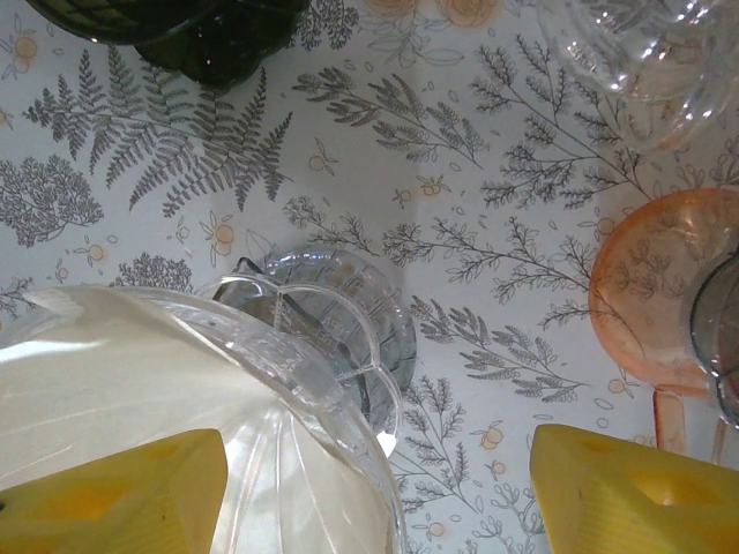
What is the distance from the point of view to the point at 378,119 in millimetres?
244

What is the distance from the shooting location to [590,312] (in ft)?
0.81

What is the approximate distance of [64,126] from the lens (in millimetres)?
260

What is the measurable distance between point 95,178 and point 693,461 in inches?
11.80

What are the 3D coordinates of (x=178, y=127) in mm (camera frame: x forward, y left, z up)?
(254, 110, 85)

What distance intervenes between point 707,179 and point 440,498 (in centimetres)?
23.0

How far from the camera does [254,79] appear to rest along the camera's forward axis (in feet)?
0.81

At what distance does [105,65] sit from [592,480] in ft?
0.99

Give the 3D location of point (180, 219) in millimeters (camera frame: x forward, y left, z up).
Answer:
(261, 112, 33)

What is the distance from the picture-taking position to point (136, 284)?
0.27 m

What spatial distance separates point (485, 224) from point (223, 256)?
150 mm

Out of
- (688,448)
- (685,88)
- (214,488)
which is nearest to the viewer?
(214,488)

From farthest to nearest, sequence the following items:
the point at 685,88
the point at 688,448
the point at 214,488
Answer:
the point at 688,448, the point at 685,88, the point at 214,488

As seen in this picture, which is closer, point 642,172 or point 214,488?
point 214,488

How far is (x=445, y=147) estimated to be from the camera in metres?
0.24

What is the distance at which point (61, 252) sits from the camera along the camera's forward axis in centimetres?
27.0

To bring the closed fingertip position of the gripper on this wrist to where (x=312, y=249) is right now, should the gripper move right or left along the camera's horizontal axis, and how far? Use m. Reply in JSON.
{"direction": "left", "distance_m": 0.035}

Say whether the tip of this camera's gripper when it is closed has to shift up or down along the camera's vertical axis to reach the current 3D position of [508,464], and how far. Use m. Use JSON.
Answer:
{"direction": "down", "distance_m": 0.074}

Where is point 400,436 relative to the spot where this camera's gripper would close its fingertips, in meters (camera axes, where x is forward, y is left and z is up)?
(0.173, -0.015, -0.059)

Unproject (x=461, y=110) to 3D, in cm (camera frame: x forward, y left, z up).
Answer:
(23.9, -4.7, 8.9)

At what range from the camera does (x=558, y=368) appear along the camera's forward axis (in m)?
0.25

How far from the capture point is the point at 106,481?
0.07 m

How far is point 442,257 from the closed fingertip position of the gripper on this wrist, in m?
0.17

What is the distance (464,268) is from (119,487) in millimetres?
205

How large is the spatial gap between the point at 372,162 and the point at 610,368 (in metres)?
0.17

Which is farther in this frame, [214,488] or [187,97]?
[187,97]

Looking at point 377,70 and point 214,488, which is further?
point 377,70
